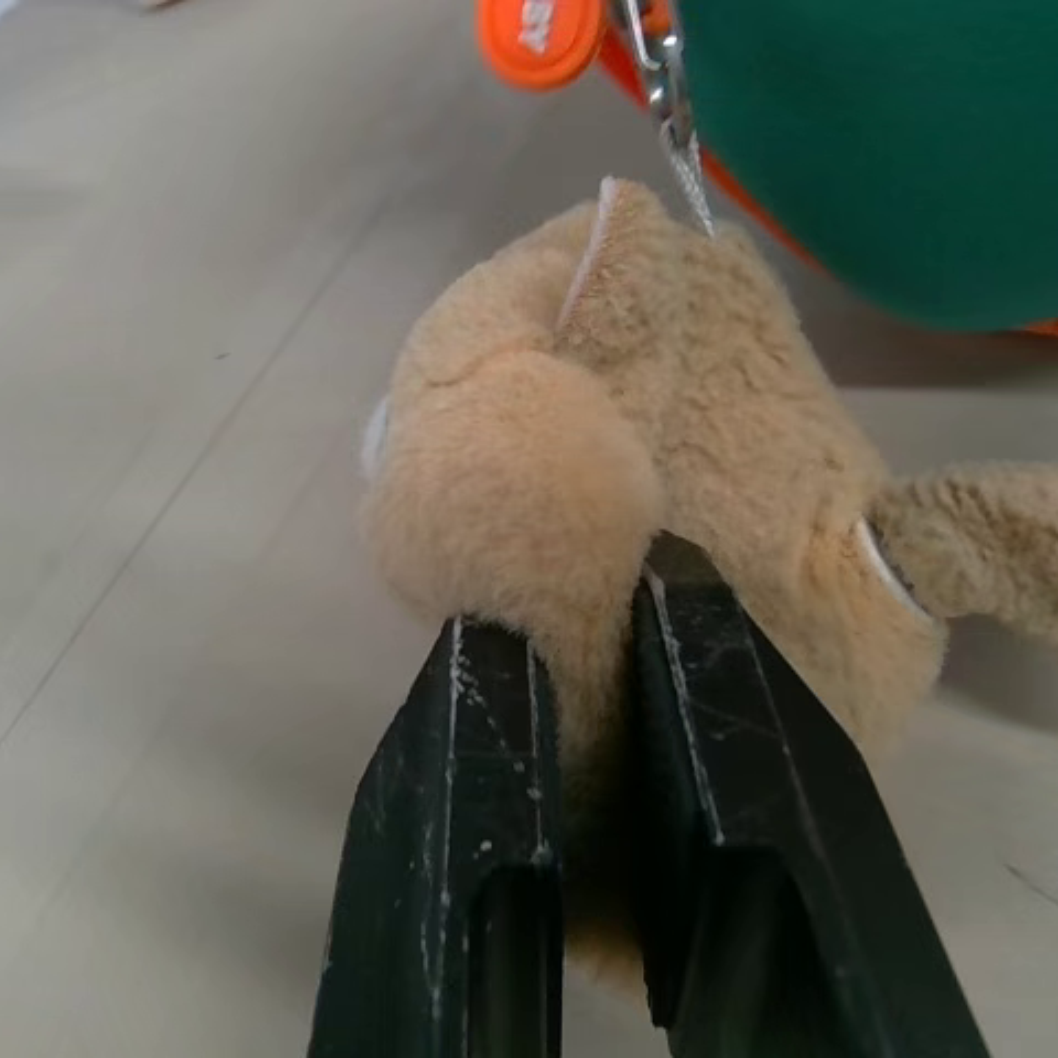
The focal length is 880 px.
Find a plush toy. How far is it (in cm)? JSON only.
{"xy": [668, 441], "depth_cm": 10.2}
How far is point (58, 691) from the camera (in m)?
0.18
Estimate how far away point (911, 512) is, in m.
0.11
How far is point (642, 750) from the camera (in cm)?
7.0
